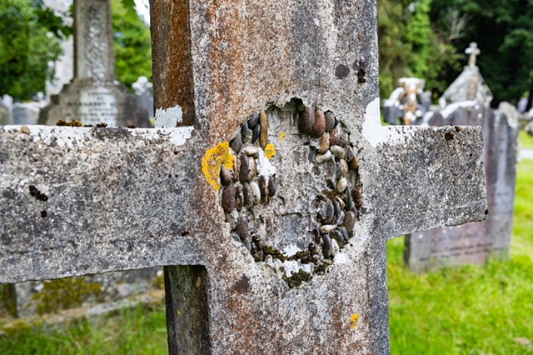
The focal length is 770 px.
**Does the white paint fleck on stone at (x=376, y=127) have a width larger than 3.7 cm?**
yes

**Between the white paint fleck on stone at (x=376, y=127) and the yellow lichen patch at (x=216, y=163), how far is it? No need to be exact.**
roughly 26 cm

**Hey, how wide's the yellow lichen patch at (x=216, y=163)? No need to be exact.**
I'd put it at 4 cm.

**Can you tell how far the white paint fleck on stone at (x=376, y=127) is from the camera? No need to be exact.**
115 cm, roughly.

